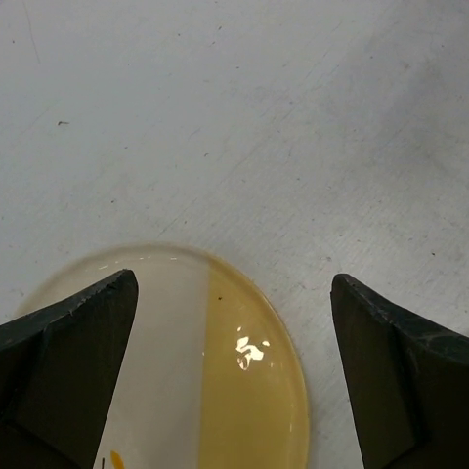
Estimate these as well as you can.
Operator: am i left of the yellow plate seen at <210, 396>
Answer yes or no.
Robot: no
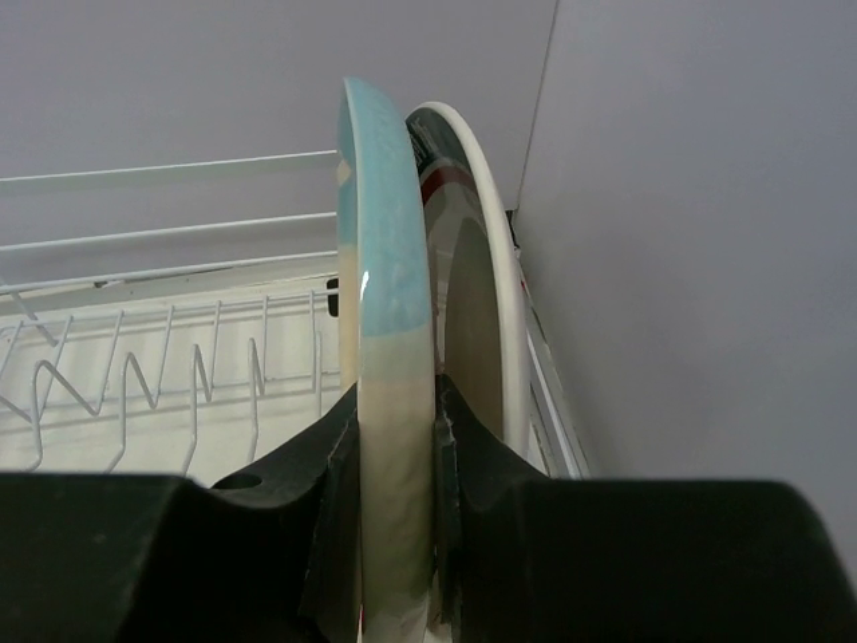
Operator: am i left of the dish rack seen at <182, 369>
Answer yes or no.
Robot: no
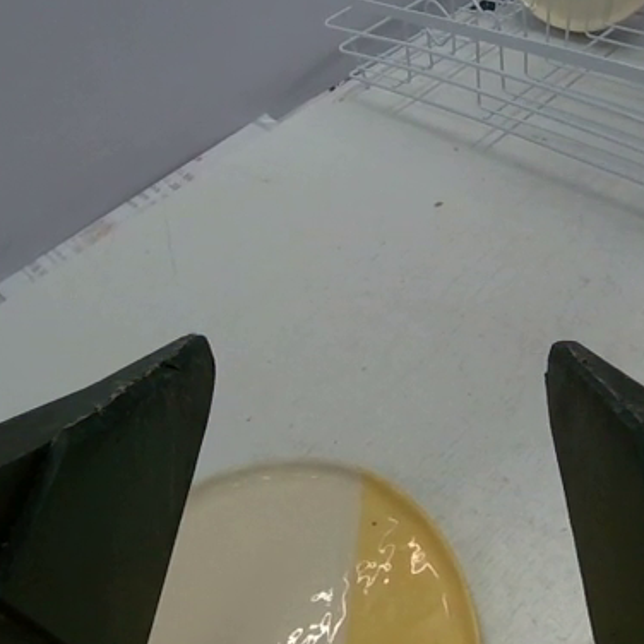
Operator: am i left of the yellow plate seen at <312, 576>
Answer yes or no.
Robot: no
